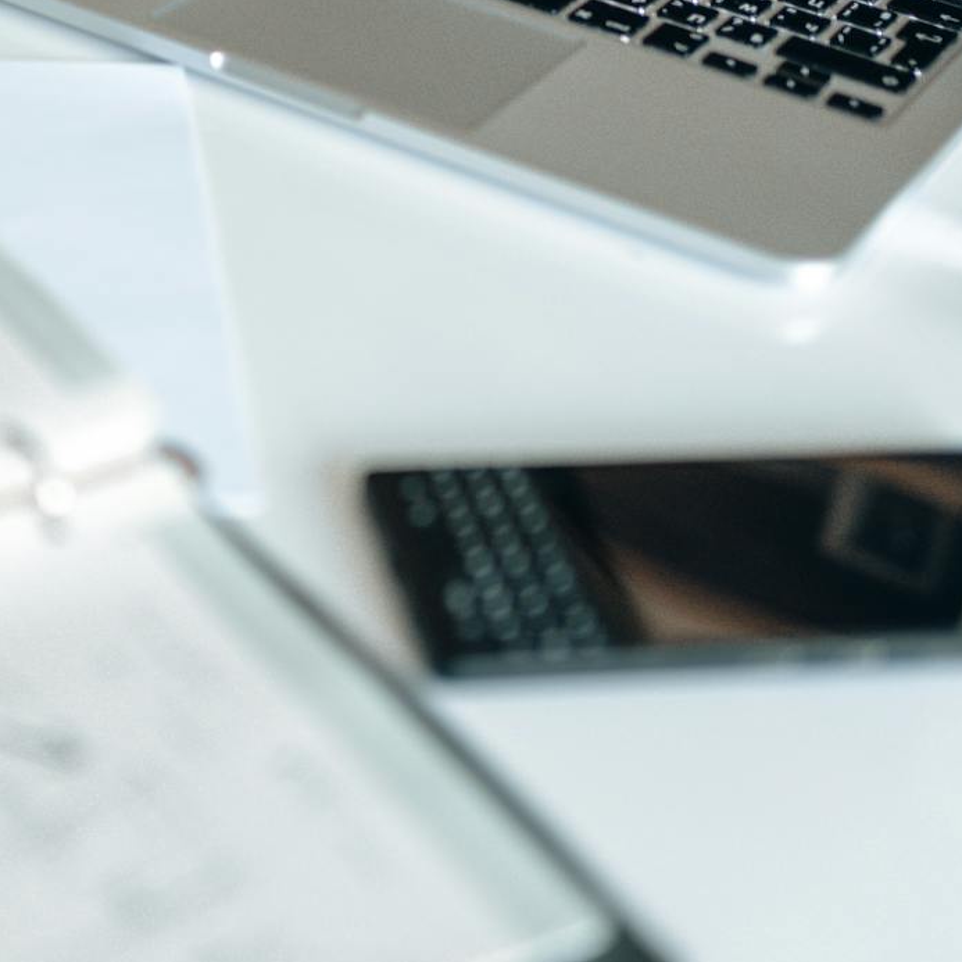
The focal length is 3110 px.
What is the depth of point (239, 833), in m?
0.55
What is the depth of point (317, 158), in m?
0.78
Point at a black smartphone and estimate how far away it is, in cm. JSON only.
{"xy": [728, 565], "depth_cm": 62.8}
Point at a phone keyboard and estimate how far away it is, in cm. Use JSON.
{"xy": [485, 571], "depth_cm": 62.5}
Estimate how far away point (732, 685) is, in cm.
61.2
